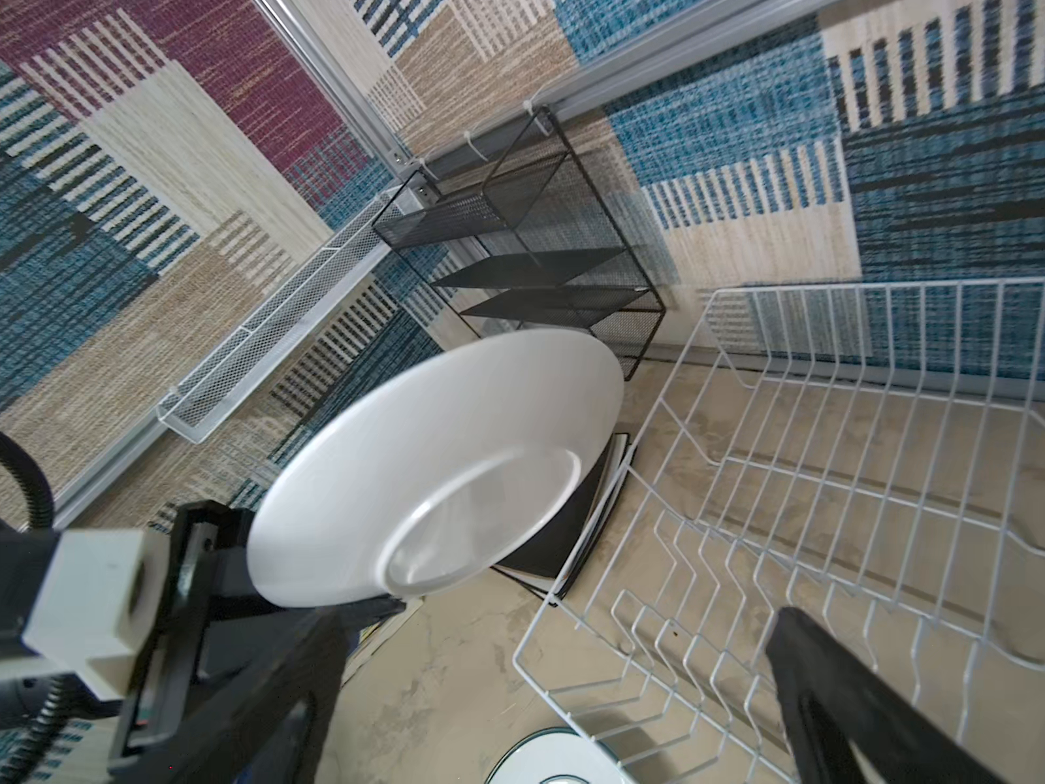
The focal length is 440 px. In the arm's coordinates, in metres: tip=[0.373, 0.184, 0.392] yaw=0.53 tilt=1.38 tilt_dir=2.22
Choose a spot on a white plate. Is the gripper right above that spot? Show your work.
White plate: at (432, 477)
Going straight down, the gripper lands: below the image
Gap right in the image ≈ -0.059 m
Gap up in the image ≈ 0.072 m
Image right, in the arm's axes = (cos(yaw), sin(yaw)) = (cos(0.53), sin(0.53)) = (0.863, 0.506)
Image up, in the arm's axes = (-sin(yaw), cos(yaw)) = (-0.506, 0.863)
Move = gap right × image right + gap up × image up = -0.059 × (0.863, 0.506) + 0.072 × (-0.506, 0.863) = (-0.087, 0.032) m
Goal = tip + move = (0.373, 0.184) + (-0.087, 0.032) = (0.286, 0.216) m
Length of the move = √((-0.087)² + 0.032²) = 0.093 m
Lined up (within 0.02 m)? 0.093 ≥ 0.02, so no
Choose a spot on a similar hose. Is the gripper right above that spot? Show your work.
Similar hose: at (63, 700)
Going straight down, the gripper lands: below the image
Gap right in the image ≈ -0.241 m
Gap up in the image ≈ 0.028 m
Image right, in the arm's axes = (cos(yaw), sin(yaw)) = (cos(0.53), sin(0.53)) = (0.863, 0.506)
Image up, in the arm's axes = (-sin(yaw), cos(yaw)) = (-0.506, 0.863)
Move = gap right × image right + gap up × image up = -0.241 × (0.863, 0.506) + 0.028 × (-0.506, 0.863) = (-0.222, -0.098) m
Goal = tip + move = (0.373, 0.184) + (-0.222, -0.098) = (0.151, 0.086) m
Length of the move = √((-0.222)² + (-0.098)²) = 0.243 m
Lined up (within 0.02 m)? 0.243 ≥ 0.02, so no
